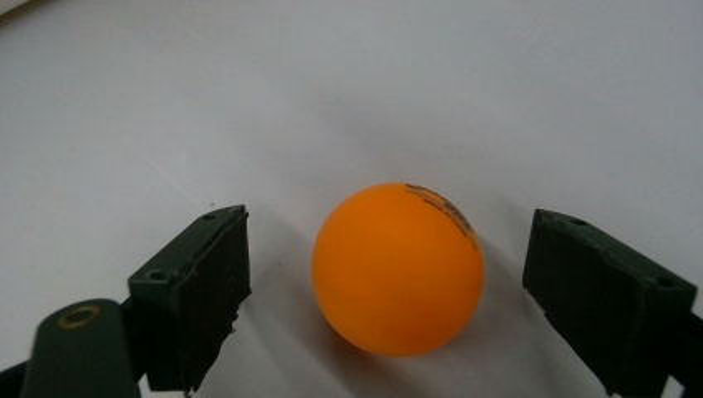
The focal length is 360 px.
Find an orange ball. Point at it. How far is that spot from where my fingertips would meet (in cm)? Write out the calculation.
Where the fingertips would meet: at (379, 219), depth ≈ 11.2 cm
Orange ball: at (398, 269), depth ≈ 7.2 cm
Ahead = object depth − fingertip depth = 7.2 − 11.2 = -4.0 cm
Right of the fingertips ≈ 0.1 cm
Down from the fingertips ≈ 0.8 cm
Distance = √(ahead² + right² + down²) = √((-4.0)² + 0.1² + 0.8²) = 4.1 cm
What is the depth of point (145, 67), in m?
0.146
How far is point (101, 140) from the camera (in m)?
0.129
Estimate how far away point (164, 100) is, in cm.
13.8
